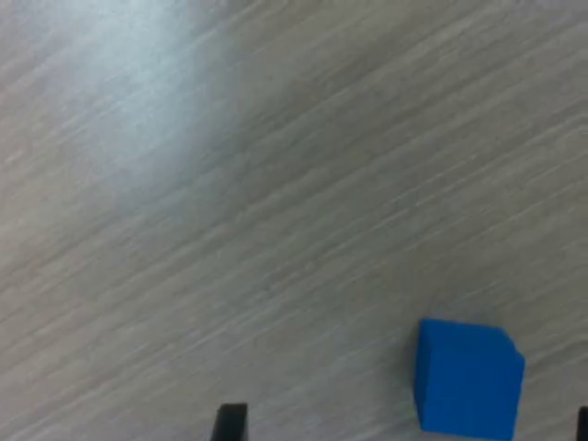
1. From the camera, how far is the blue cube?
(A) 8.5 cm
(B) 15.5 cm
(B) 15.5 cm
